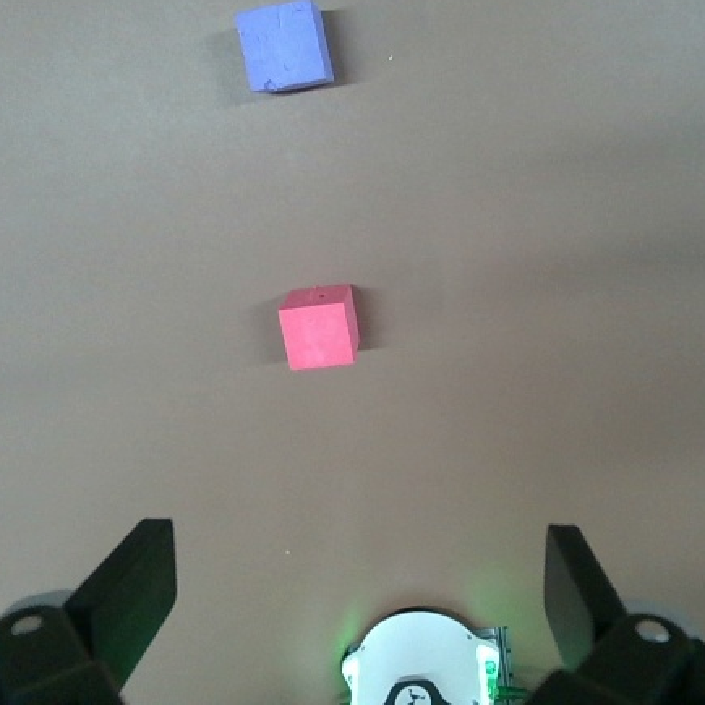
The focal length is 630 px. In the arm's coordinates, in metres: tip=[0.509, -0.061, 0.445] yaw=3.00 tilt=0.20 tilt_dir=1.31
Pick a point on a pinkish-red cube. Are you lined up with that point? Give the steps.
Pinkish-red cube: at (318, 329)
Going straight down, the gripper lands at: (400, 252)
Error right in the picture ~ -0.073 m
Error up in the picture ~ -0.059 m
Picture right, in the arm's axes = (cos(yaw), sin(yaw)) = (cos(3.00), sin(3.00)) = (-0.990, 0.141)
Picture up, in the arm's axes = (-sin(yaw), cos(yaw)) = (-0.141, -0.990)
Move = error right * picture right + error up * picture up = -0.073 * (-0.990, 0.141) + (-0.059) * (-0.141, -0.990) = (0.081, 0.048) m
New position = tip + move = (0.509, -0.061) + (0.081, 0.048) = (0.590, -0.013) m
Length of the move = sqrt(0.081**2 + 0.048**2) = 0.094 m
Lined up (within 0.02 m)? 0.094 >= 0.02, so no
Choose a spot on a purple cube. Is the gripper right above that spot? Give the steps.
Purple cube: at (282, 44)
Going straight down, the gripper lands at: (400, 252)
Error right in the picture ~ -0.087 m
Error up in the picture ~ 0.178 m
Picture right, in the arm's axes = (cos(yaw), sin(yaw)) = (cos(3.00), sin(3.00)) = (-0.990, 0.141)
Picture up, in the arm's axes = (-sin(yaw), cos(yaw)) = (-0.141, -0.990)
Move = error right * picture right + error up * picture up = -0.087 * (-0.990, 0.141) + 0.178 * (-0.141, -0.990) = (0.061, -0.188) m
New position = tip + move = (0.509, -0.061) + (0.061, -0.188) = (0.570, -0.249) m
Length of the move = sqrt(0.061**2 + (-0.188)**2) = 0.198 m
Lined up (within 0.02 m)? 0.198 >= 0.02, so no
